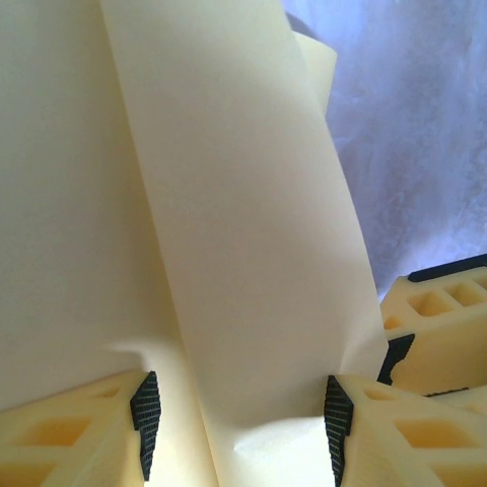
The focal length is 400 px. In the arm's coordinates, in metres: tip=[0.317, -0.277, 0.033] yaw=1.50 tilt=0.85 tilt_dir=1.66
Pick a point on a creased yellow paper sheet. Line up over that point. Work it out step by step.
Creased yellow paper sheet: at (264, 256)
Where the gripper would land: (241, 392)
Error right in the image ~ 0.007 m
Error up in the image ~ 0.033 m
Image right, in the arm's axes = (cos(yaw), sin(yaw)) = (cos(1.50), sin(1.50)) = (0.071, 0.997)
Image up, in the arm's axes = (-sin(yaw), cos(yaw)) = (-0.997, 0.071)
Move = error right * image right + error up * image up = 0.007 * (0.071, 0.997) + 0.033 * (-0.997, 0.071) = (-0.032, 0.009) m
Goal = tip + move = (0.317, -0.277) + (-0.032, 0.009) = (0.285, -0.268) m
Distance to move = sqrt((-0.032)**2 + 0.009**2) = 0.033 m
Lined up before moving (within 0.02 m)? 0.033 >= 0.02, so no
